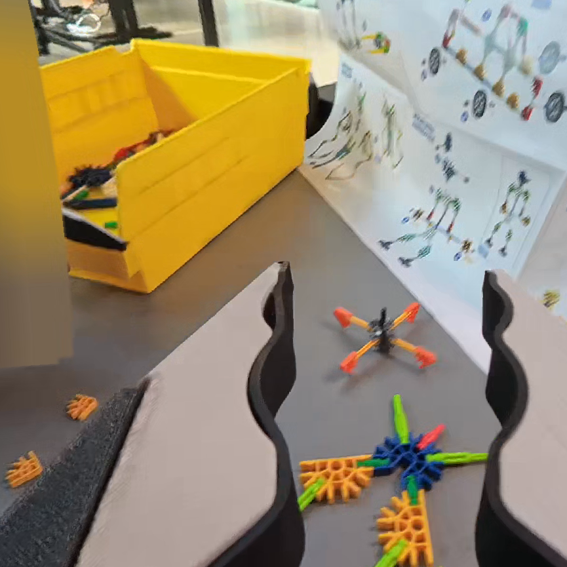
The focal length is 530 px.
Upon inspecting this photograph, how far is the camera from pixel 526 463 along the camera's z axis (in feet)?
0.231

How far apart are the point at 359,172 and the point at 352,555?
0.403 meters

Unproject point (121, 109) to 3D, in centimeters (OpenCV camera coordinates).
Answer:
(-15.8, -17.9, 63.0)

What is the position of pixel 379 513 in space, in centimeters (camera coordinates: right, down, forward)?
(4.9, 11.5, 24.7)

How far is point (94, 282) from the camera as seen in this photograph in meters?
0.443

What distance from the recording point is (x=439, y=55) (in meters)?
0.392

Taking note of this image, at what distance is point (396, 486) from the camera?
0.257 meters

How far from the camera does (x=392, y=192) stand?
501mm

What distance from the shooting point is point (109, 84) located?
0.614 metres

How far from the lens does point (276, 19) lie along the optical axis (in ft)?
15.940

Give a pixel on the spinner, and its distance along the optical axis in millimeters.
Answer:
[382,332], 333 millimeters

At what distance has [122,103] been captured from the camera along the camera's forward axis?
632 mm
